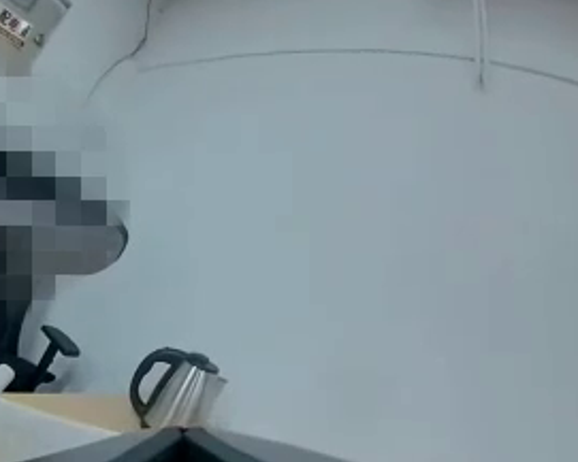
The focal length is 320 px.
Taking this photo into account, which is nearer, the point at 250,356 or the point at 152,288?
the point at 250,356

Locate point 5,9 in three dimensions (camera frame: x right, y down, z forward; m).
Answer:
(-1.134, -1.077, 0.943)

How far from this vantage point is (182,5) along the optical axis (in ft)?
5.268

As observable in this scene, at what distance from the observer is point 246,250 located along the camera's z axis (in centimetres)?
98.7

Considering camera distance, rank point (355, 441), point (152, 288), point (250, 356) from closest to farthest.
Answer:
point (355, 441)
point (250, 356)
point (152, 288)

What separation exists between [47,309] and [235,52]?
4.666 feet

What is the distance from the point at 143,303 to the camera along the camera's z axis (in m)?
1.019

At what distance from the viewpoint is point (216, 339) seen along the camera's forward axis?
35.35 inches

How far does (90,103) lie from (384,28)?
4.561 ft

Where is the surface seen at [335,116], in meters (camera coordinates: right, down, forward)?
(0.159, -0.365, 1.064)

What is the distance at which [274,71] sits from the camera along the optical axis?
3.986 ft

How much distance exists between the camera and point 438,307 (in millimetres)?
785

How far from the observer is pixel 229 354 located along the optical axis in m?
0.871

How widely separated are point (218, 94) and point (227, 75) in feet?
0.328

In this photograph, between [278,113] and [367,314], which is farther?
[278,113]

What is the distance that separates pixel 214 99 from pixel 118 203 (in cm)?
57.6

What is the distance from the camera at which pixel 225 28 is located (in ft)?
4.598

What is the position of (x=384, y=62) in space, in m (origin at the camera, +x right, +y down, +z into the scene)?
(0.339, -0.553, 1.079)

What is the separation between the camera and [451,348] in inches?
29.22

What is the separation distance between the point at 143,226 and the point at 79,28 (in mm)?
1147

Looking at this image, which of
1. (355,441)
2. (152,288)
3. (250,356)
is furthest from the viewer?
(152,288)

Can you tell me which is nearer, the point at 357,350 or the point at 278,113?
the point at 357,350

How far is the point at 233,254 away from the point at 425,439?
0.717m
